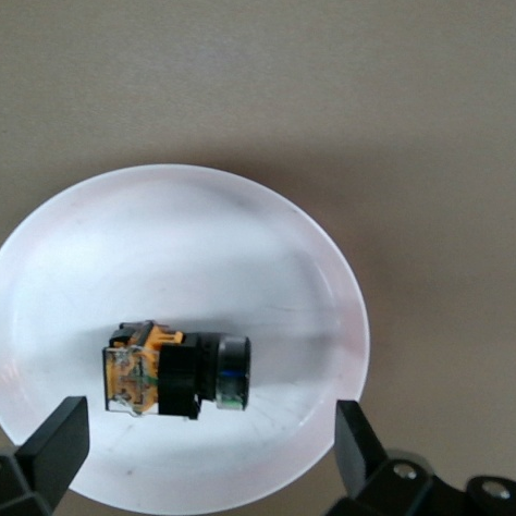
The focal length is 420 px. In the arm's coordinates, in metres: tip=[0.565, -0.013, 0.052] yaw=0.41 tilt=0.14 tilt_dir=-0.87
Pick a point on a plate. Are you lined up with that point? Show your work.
Plate: pixel (193, 248)
Where the gripper would land: (216, 373)
Error right in the picture ≈ -0.010 m
Error up in the picture ≈ 0.052 m
Picture right, in the arm's axes = (cos(yaw), sin(yaw)) = (cos(0.41), sin(0.41)) = (0.917, 0.399)
Picture up, in the arm's axes = (-sin(yaw), cos(yaw)) = (-0.399, 0.917)
Move = error right × picture right + error up × picture up = -0.010 × (0.917, 0.399) + 0.052 × (-0.399, 0.917) = (-0.030, 0.044) m
Target = tip + move = (0.565, -0.013) + (-0.030, 0.044) = (0.535, 0.031) m
Length of the move = √((-0.030)² + 0.044²) = 0.053 m
Lined up (within 0.02 m)? 0.053 ≥ 0.02, so no
